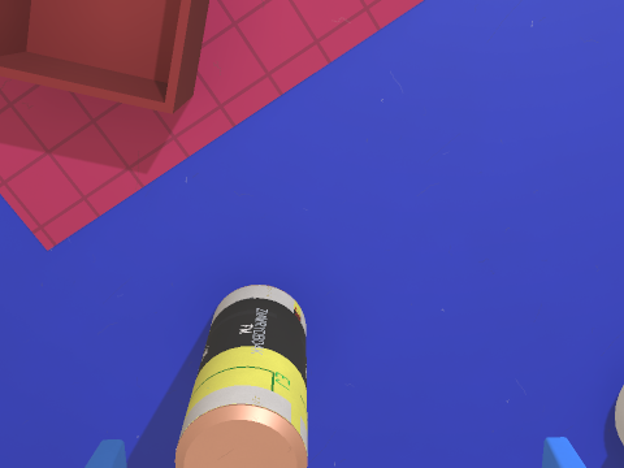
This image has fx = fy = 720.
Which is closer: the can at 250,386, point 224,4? The can at 250,386
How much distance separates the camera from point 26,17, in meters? 0.354 meters
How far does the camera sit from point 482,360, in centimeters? 42.4 centimeters
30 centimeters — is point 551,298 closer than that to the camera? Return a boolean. False
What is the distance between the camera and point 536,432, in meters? 0.440 meters
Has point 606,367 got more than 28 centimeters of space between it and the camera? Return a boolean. True
